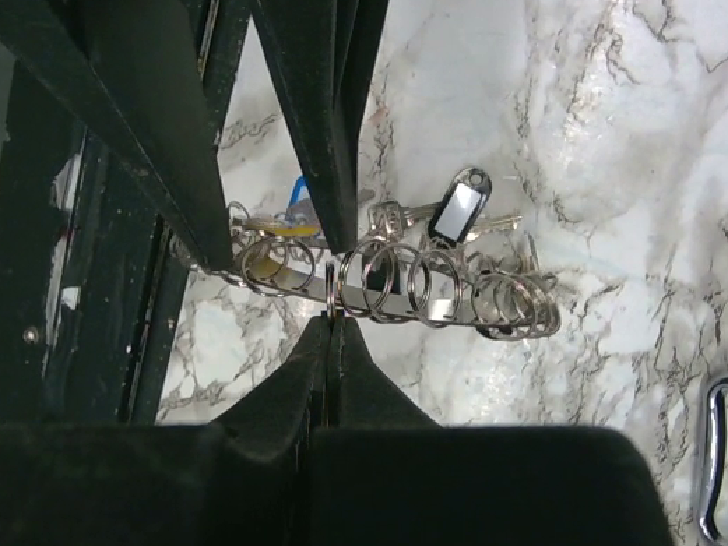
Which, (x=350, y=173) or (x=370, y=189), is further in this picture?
(x=370, y=189)

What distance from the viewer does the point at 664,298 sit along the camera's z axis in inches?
11.62

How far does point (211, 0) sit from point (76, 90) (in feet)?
0.854

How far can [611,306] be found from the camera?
30.2 centimetres

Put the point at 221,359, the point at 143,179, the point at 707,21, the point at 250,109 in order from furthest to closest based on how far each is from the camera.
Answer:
the point at 221,359 → the point at 250,109 → the point at 707,21 → the point at 143,179

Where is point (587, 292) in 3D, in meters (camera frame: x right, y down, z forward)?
(0.123, 0.011, 0.303)

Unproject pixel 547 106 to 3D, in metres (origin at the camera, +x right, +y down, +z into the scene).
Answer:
(0.098, -0.089, 0.292)

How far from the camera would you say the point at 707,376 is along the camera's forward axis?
0.974 feet

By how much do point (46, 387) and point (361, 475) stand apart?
0.428 metres

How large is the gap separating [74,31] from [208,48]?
0.844 ft

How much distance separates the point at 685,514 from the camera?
311 mm

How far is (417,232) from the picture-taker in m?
0.314

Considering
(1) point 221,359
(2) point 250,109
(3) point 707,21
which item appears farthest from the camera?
(1) point 221,359

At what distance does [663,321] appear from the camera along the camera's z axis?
0.975ft

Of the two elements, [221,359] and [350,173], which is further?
[221,359]

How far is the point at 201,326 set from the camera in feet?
1.170

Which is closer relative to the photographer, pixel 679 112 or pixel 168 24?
pixel 168 24

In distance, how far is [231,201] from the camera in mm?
338

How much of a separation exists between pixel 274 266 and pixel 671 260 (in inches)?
9.11

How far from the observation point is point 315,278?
153 mm

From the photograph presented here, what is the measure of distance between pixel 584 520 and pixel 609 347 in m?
0.302

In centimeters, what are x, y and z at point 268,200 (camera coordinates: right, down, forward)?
(-5.8, -4.4, 33.3)

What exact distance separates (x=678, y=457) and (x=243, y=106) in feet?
1.052
